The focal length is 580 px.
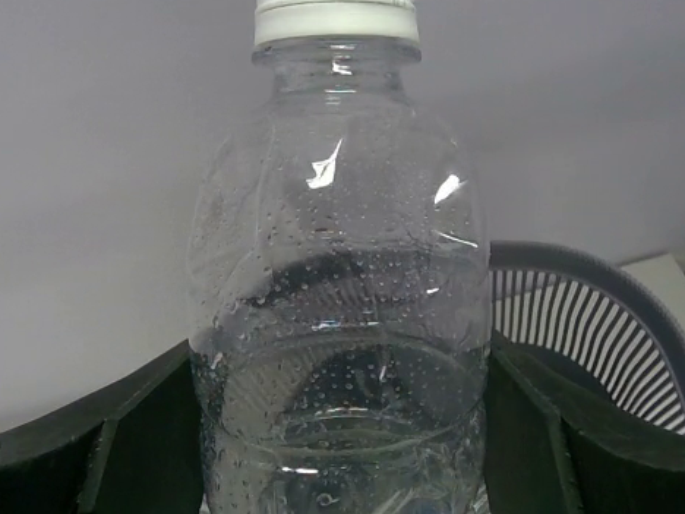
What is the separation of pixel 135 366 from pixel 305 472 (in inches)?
20.38

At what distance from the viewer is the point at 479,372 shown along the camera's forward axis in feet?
0.368

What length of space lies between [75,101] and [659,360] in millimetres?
345

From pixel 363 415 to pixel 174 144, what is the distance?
0.307m

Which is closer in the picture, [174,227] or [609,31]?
[609,31]

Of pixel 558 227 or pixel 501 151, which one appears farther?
pixel 558 227

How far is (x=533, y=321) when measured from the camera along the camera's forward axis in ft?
1.146

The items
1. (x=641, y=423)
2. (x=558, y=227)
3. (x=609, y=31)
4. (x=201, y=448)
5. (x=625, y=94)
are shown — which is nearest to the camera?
(x=641, y=423)

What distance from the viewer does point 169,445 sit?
106mm

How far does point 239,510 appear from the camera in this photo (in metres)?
0.108

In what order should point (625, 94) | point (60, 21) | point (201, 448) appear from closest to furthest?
point (201, 448) → point (60, 21) → point (625, 94)

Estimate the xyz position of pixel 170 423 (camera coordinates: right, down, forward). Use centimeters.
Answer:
(-3.1, 3.1, 10.7)

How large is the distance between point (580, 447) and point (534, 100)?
368 mm

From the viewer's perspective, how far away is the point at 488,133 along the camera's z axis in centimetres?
41.7

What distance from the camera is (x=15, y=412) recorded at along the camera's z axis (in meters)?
0.601

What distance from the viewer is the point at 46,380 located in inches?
22.25

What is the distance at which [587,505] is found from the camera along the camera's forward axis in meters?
0.068

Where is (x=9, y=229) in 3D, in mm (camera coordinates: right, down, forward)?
(-227, -19, 403)

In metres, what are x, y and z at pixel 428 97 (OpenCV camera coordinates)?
(0.057, -0.105, 0.380)

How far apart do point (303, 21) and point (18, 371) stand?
54.9 cm

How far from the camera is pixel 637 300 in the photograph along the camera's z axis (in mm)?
283

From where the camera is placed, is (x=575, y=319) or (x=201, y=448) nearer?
(x=201, y=448)

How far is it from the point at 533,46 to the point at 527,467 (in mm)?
330
